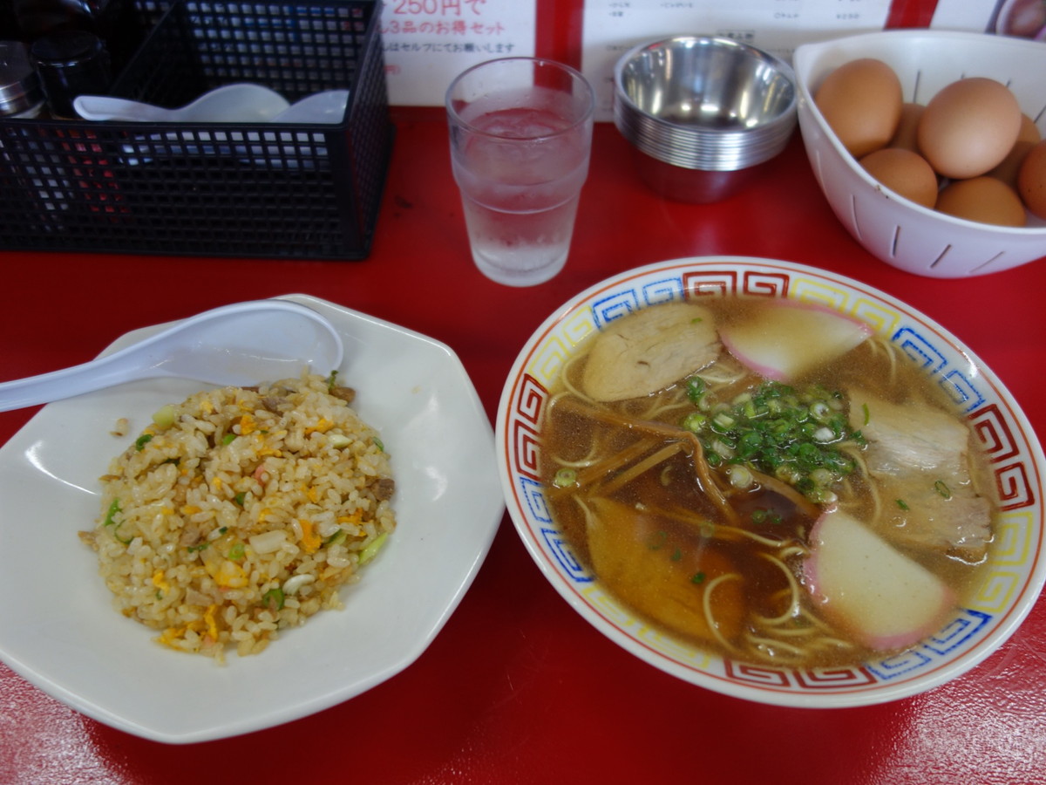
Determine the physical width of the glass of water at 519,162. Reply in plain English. 6.7 centimetres wide.
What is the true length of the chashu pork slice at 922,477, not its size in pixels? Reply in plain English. Best guess, 8.2 centimetres.
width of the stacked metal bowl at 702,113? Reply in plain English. That'd be about 10.0 centimetres.
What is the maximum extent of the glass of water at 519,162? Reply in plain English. I'd put the glass of water at 519,162 at 11.1 centimetres.
